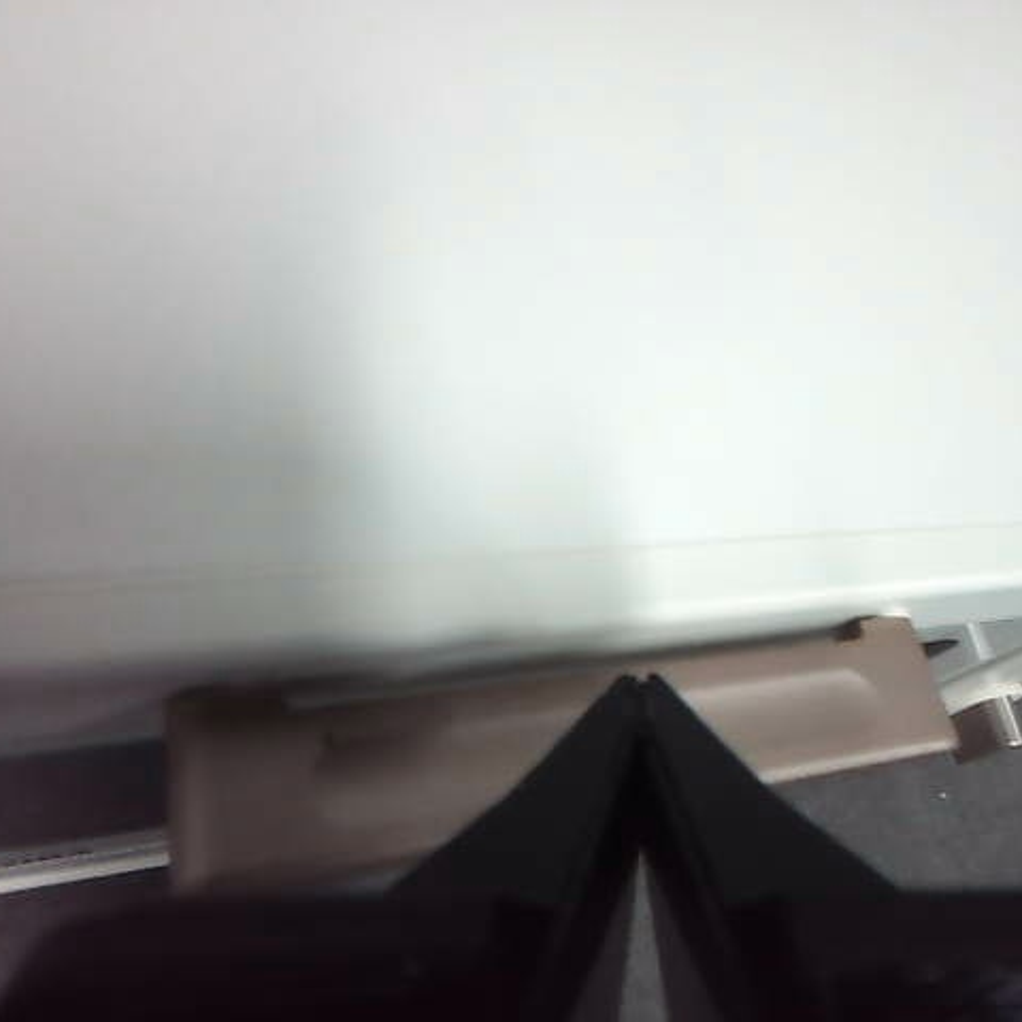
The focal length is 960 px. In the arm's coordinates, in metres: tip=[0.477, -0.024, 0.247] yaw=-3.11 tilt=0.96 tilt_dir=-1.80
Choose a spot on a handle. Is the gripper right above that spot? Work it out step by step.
Handle: pixel (435, 765)
Where the gripper would land: (584, 797)
Error right in the image ≈ -0.021 m
Error up in the image ≈ 0.005 m
Image right, in the arm's axes = (cos(yaw), sin(yaw)) = (cos(-3.11), sin(-3.11)) = (-1.000, -0.032)
Image up, in the arm's axes = (-sin(yaw), cos(yaw)) = (0.032, -1.000)
Move = error right × image right + error up × image up = -0.021 × (-1.000, -0.032) + 0.005 × (0.032, -1.000) = (0.021, -0.004) m
Goal = tip + move = (0.477, -0.024) + (0.021, -0.004) = (0.498, -0.028) m
Distance to move = √(0.021² + (-0.004)²) = 0.021 m
Lined up (within 0.02 m)? 0.021 ≥ 0.02, so no
